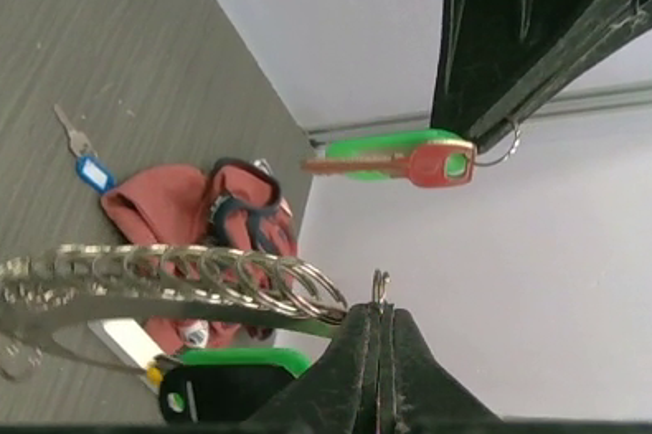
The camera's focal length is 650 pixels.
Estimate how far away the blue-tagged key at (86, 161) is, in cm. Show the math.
True span ≈ 8.3 cm
Edge pixels: (54, 113), (105, 190)
Apparent span = √((105 − 54)² + (190 − 113)²) = 92 px
Distance = focal length × true span ÷ apparent span = 650 × 8.3 ÷ 92 = 58.6 cm
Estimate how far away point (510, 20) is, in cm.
19.0
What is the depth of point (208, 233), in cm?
71.4
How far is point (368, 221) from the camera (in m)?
1.004
